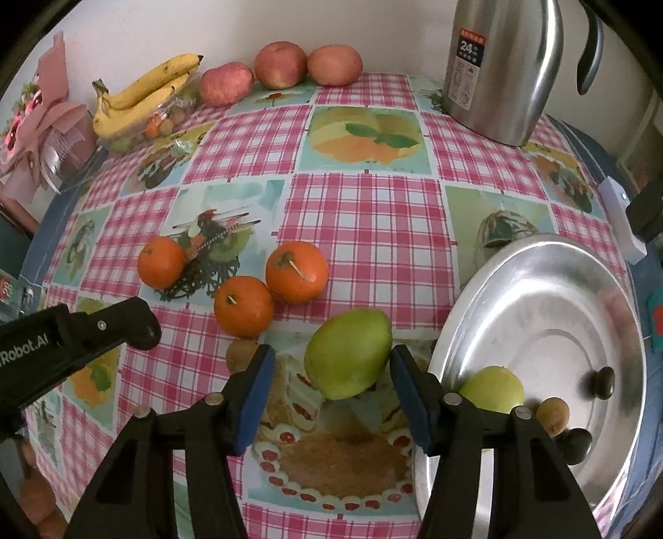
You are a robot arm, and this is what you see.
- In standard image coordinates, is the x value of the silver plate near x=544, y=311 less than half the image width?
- No.
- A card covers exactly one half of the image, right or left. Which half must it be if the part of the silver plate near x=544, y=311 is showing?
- Left.
